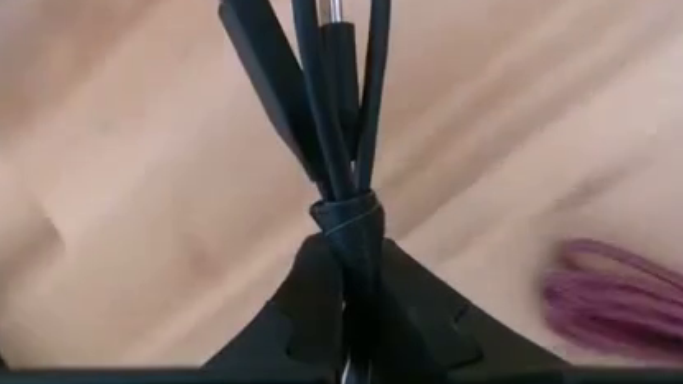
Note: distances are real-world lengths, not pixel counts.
- straight-line distance pixel x=555, y=317 to pixel x=468, y=98: 7.2 cm
- pixel x=170, y=147 z distance from camera: 18.3 cm
- pixel x=106, y=58 ↔ pixel x=283, y=196 distance: 8.0 cm
- pixel x=555, y=317 depth (from camera): 16.9 cm
- pixel x=598, y=243 z-depth: 16.8 cm
